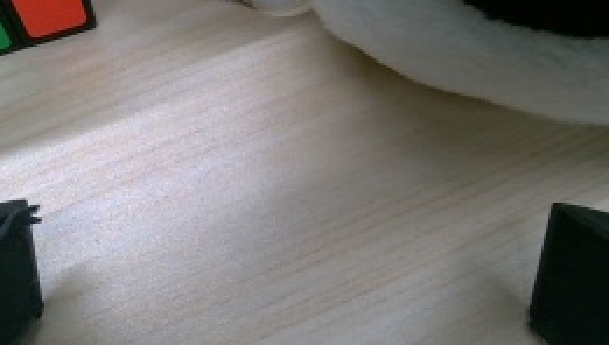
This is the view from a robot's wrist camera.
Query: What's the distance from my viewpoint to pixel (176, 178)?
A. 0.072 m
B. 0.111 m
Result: B.
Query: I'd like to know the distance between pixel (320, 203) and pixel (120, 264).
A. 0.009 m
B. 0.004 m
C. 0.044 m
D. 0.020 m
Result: C.
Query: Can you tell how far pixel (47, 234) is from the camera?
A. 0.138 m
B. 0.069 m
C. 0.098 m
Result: C.
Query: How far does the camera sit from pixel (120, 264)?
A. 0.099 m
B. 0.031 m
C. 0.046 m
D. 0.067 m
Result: A.
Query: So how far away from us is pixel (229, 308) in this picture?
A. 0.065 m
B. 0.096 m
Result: B.
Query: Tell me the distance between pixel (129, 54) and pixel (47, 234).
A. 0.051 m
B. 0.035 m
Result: A.
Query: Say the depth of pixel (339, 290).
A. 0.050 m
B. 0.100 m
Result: B.
